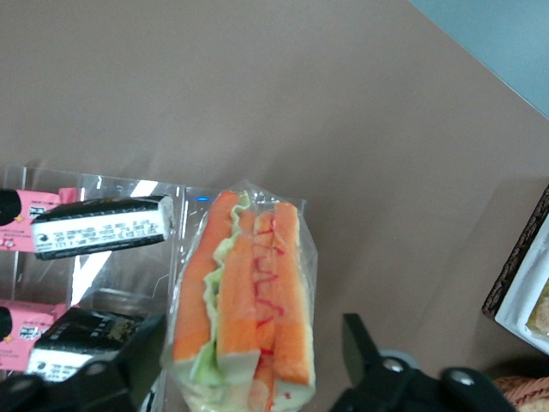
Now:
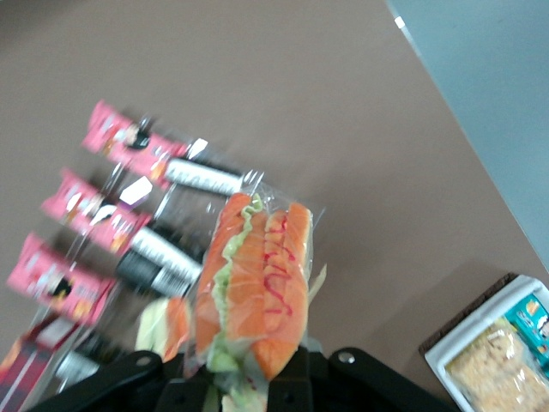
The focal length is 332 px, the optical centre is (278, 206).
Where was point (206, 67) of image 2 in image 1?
[72, 69]
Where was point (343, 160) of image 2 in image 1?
[304, 121]
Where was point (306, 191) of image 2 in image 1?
[274, 180]
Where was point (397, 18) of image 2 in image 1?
out of view
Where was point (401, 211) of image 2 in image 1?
[401, 156]
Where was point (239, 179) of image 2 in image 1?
[157, 211]
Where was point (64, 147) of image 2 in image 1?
out of view
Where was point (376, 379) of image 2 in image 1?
on the gripper
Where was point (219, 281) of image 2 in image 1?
moved
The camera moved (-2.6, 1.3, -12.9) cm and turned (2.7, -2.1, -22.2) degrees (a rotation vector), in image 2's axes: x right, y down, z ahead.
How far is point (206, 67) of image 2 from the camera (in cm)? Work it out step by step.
In image 1: (72, 69)
Lens distortion: small
Corrected for the turn = (72, 69) rotated by (-2.7, 2.1, 22.2) degrees = (153, 27)
Parallax in x = 153 - 206 = -53 px
Pixels from centre = 153 - 278 = -125 px
Depth = (focal length * move right - pixels from centre * move ahead) / parallax = (332 * (-2.6) - (-125) * (-12.9)) / (-53) = (-863.2 - 1612.5) / (-53) = -2475.7 / (-53) = 46.7 cm
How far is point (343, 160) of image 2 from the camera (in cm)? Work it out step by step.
In image 1: (304, 121)
Lens distortion: small
Corrected for the turn = (304, 121) rotated by (-2.7, 2.1, 22.2) degrees = (343, 155)
Parallax in y = 155 - 160 = -5 px, too small to triangulate
Depth ≈ 49.1 cm
